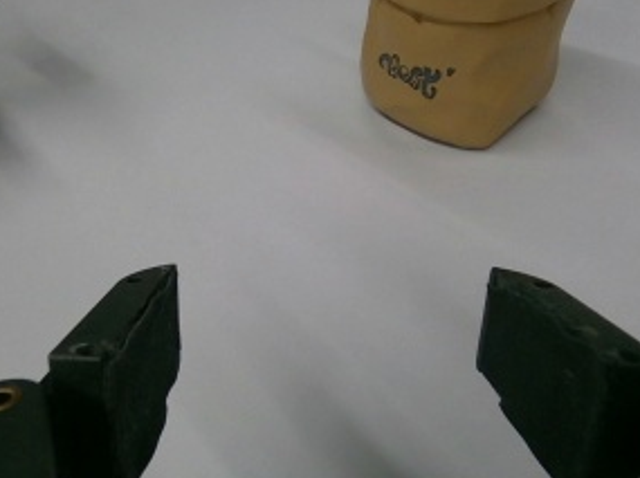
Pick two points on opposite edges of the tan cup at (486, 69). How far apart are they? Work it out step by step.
Actual span ≈ 8.1 cm
Edge pixels: (362, 69), (555, 69)
Apparent span = 555 - 362 = 193 px
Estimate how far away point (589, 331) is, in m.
0.073
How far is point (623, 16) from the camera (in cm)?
25.4
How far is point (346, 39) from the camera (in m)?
0.293
